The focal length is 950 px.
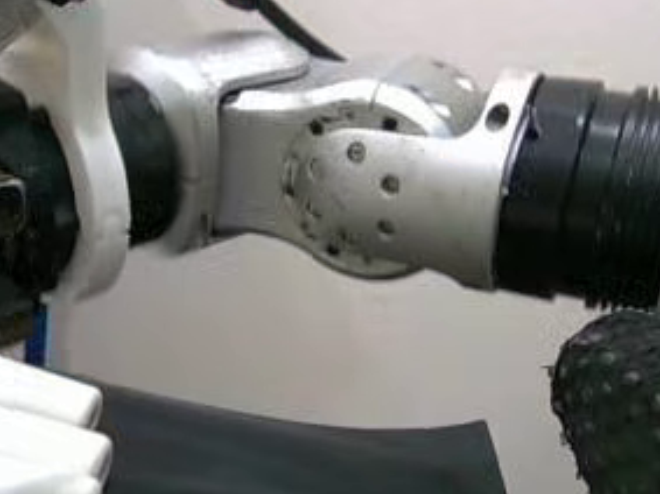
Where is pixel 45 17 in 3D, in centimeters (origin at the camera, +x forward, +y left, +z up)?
(20.7, 6.3, 5.1)

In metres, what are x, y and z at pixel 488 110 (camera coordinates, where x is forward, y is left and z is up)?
(0.243, -0.038, 0.033)

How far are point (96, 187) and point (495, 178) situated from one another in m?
0.095

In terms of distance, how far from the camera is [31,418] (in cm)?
34.6

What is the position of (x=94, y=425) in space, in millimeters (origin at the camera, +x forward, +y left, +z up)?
(378, 96, -73)

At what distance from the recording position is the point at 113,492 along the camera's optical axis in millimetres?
356

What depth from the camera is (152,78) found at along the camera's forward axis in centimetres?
25.0

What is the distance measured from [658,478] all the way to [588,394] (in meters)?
0.013

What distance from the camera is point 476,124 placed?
0.799ft

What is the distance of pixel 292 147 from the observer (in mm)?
255

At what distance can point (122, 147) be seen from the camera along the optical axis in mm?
235

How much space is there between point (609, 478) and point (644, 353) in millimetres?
12

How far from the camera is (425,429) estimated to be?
44.9 centimetres

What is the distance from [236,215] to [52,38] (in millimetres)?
79

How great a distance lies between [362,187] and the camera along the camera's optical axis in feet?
0.816

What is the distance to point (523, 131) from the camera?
0.780 feet
